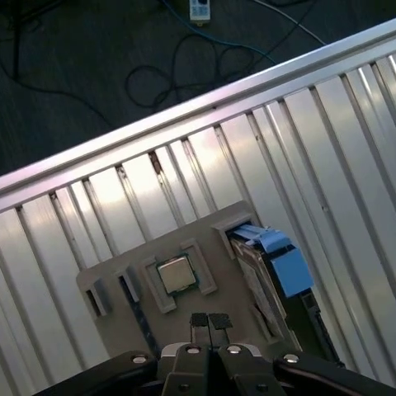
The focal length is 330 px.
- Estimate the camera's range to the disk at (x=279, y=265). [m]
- 0.209 m.
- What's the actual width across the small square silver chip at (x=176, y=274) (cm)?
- 3.4 cm.
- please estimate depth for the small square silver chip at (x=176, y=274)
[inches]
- 13.6 in.
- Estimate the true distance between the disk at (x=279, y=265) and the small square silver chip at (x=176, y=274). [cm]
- 15.7 cm.
